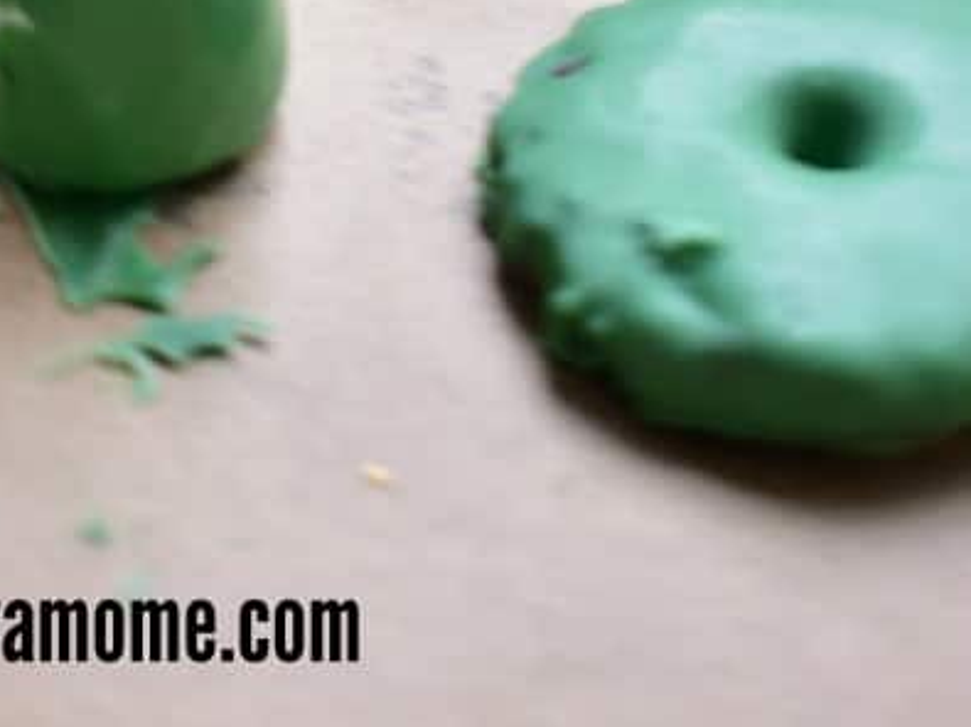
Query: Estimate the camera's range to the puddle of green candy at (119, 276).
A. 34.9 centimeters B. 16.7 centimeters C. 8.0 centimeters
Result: A.
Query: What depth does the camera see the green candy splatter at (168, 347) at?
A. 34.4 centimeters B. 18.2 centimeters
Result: A.
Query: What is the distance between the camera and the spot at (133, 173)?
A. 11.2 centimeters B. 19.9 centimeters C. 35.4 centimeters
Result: C.
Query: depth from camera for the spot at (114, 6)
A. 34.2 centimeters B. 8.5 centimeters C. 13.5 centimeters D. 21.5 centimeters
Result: A.
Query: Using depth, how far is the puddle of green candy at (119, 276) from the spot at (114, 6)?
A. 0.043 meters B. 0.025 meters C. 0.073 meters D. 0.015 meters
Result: B.
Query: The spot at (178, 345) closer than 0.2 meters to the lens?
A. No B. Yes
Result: A.
